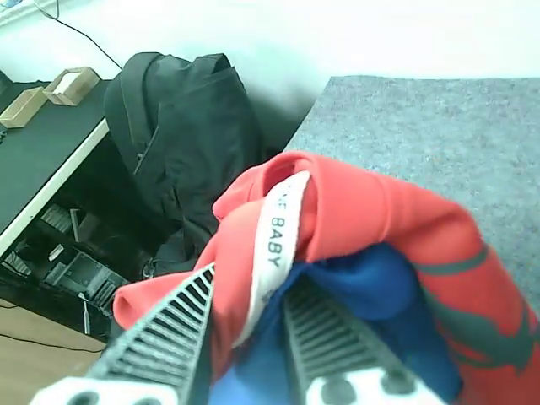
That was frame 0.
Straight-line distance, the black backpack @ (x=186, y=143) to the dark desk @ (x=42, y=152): 21 in.
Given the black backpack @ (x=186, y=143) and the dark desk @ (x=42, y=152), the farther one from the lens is the dark desk.
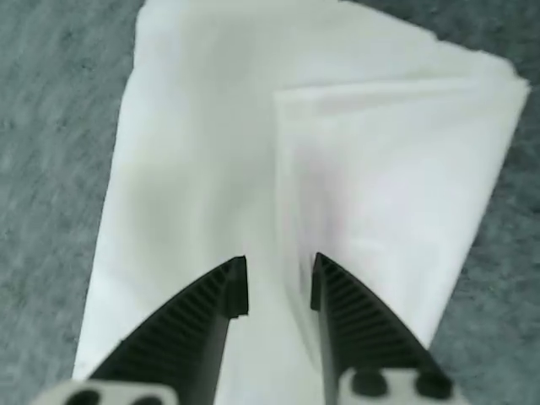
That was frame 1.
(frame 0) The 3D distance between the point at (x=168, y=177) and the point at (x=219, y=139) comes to 7 in.
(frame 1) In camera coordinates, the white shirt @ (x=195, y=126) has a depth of 6 in.
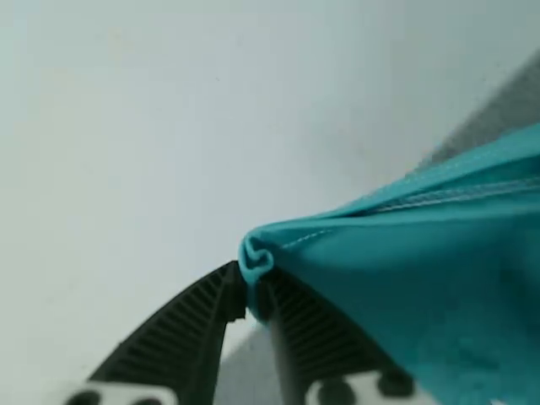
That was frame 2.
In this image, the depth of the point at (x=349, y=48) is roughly 11 in.
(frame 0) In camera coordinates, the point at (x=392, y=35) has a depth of 19 in.
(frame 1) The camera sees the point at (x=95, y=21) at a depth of 7 in.
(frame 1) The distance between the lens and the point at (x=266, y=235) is 6 in.
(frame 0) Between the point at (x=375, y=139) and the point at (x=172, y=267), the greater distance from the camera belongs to the point at (x=172, y=267).
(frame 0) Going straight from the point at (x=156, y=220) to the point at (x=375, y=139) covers 29 in.
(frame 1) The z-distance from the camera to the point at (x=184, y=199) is 6 in.
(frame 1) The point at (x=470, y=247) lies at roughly 6 in from the camera.
